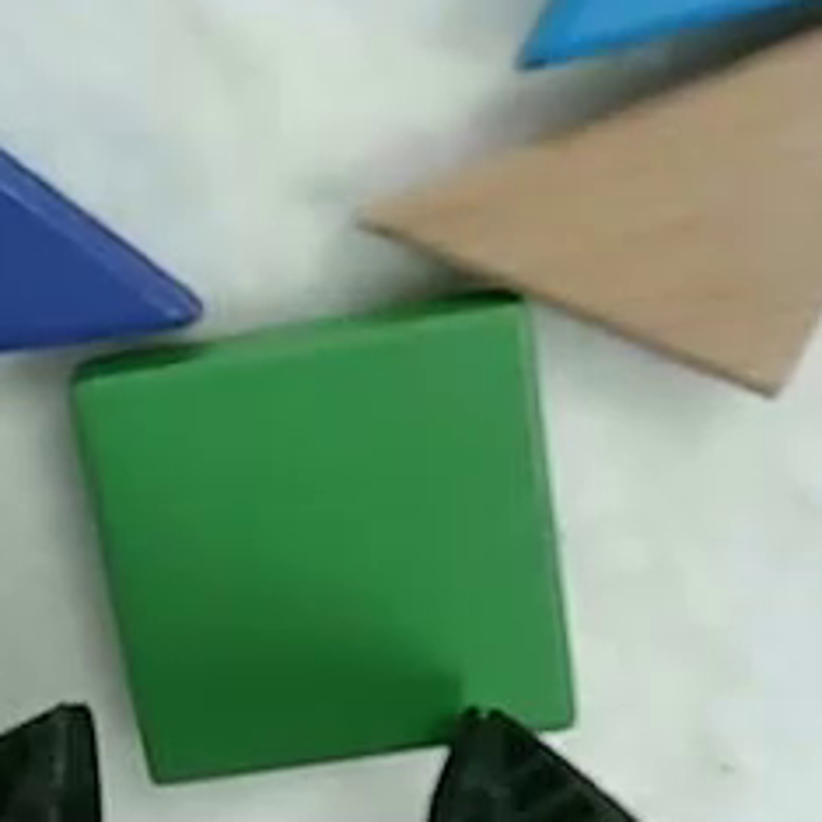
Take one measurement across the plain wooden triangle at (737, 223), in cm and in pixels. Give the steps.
Real span ~ 2.2 cm
Edges: (683, 82), (793, 366)
Span in the image = sqrt((793 - 683)**2 + (366 - 82)**2) = 305 px
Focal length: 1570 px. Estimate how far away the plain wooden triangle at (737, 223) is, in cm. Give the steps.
Depth = focal length * real span / span in the image = 1570 * 2.2 / 305 = 11.3 cm
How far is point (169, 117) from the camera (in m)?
0.122
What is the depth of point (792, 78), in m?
0.109
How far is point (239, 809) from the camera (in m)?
0.140
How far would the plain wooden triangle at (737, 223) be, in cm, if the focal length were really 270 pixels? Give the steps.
Depth = focal length * real span / span in the image = 270 * 2.2 / 305 = 1.9 cm
